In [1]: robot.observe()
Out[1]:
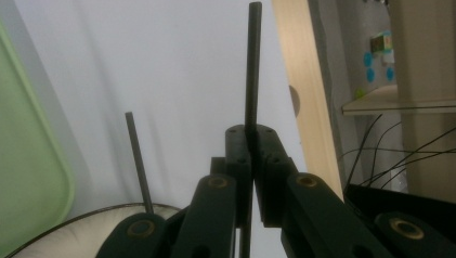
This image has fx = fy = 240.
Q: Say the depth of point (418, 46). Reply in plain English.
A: From the viewpoint of this photo, point (418, 46) is 1.4 metres away.
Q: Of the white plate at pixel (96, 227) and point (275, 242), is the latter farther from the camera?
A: Yes
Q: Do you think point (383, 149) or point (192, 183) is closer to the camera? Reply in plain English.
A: Of point (192, 183) and point (383, 149), the one nearer the lens is point (192, 183).
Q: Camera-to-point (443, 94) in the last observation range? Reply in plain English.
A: The distance from the camera to point (443, 94) in the last observation is 1.4 metres.
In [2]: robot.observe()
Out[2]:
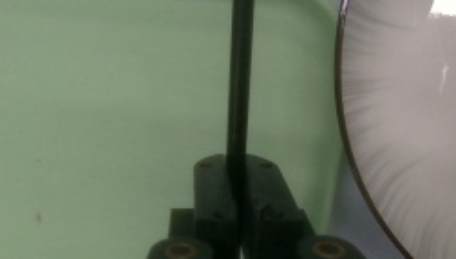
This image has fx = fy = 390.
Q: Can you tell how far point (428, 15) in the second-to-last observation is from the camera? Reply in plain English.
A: Point (428, 15) in the second-to-last observation has a depth from the camera of 1.3 metres.
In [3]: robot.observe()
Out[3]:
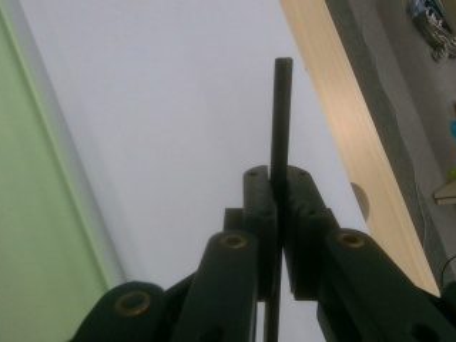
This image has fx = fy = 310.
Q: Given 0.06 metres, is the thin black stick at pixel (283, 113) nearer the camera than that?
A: No
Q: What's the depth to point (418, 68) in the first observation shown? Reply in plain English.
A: Judging by eye, point (418, 68) in the first observation shown is 1.4 metres from the camera.
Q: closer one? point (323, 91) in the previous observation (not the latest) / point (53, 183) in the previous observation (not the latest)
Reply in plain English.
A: Between point (323, 91) in the previous observation (not the latest) and point (53, 183) in the previous observation (not the latest), the one more in the foreground is point (323, 91) in the previous observation (not the latest).
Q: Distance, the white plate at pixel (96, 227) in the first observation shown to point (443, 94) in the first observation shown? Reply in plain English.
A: Taking depth into account, the white plate at pixel (96, 227) in the first observation shown and point (443, 94) in the first observation shown are 1.8 metres apart.
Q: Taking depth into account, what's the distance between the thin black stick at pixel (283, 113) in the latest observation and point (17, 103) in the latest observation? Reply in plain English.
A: The real-world distance between the thin black stick at pixel (283, 113) in the latest observation and point (17, 103) in the latest observation is approximately 0.2 metres.
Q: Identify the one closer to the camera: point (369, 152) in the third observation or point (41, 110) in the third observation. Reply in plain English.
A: Of point (369, 152) in the third observation and point (41, 110) in the third observation, nearest the camera position is point (41, 110) in the third observation.
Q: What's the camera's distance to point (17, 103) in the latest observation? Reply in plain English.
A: The camera sees point (17, 103) in the latest observation at a depth of 0.2 metres.
